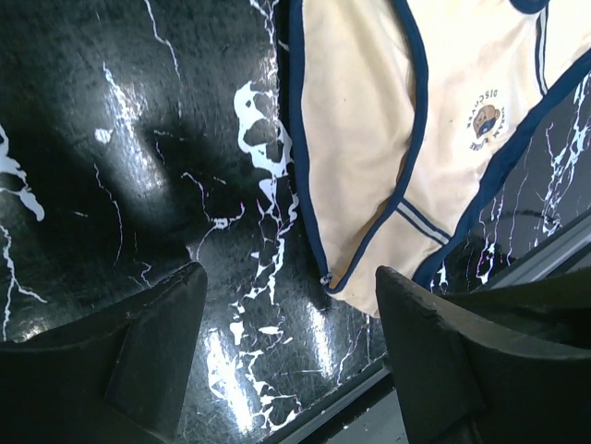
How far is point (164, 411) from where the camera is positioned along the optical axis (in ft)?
0.33

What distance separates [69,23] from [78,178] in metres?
0.05

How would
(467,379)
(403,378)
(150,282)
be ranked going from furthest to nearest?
1. (150,282)
2. (403,378)
3. (467,379)

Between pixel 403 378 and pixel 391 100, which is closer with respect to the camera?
pixel 403 378

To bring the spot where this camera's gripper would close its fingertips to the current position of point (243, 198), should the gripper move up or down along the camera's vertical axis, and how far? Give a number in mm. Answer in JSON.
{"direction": "up", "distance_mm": 31}

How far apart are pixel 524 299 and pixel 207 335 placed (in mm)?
153

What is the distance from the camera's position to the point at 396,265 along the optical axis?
233 mm

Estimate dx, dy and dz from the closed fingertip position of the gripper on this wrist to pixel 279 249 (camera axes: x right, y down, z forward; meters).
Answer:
(-0.007, -0.007, 0.033)

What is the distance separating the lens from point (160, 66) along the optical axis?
12.7 centimetres

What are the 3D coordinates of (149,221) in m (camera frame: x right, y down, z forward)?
(-0.059, -0.002, 0.142)

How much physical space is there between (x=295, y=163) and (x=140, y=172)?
67mm

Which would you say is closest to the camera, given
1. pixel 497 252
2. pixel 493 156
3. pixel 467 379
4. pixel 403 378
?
pixel 467 379

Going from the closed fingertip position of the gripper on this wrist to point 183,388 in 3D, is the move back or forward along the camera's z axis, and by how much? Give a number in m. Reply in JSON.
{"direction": "back", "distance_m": 0.031}

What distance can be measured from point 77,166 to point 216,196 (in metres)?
0.05

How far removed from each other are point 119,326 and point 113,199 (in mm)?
68

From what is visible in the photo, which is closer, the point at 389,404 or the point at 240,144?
the point at 240,144

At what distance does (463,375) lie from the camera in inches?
2.89

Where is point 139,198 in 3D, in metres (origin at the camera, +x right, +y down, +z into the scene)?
(-0.060, -0.010, 0.138)

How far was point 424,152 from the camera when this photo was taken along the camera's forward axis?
0.21 meters

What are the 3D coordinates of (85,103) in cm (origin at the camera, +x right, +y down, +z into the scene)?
(-7.0, -4.1, 11.9)

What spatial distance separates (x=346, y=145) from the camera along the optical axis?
0.18m

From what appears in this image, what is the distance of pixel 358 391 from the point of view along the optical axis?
0.27 m

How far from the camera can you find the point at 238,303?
0.18m

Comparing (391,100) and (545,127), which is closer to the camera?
(391,100)

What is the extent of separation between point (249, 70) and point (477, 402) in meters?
0.14

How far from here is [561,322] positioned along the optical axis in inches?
6.26

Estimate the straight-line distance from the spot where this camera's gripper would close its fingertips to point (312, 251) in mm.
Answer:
47
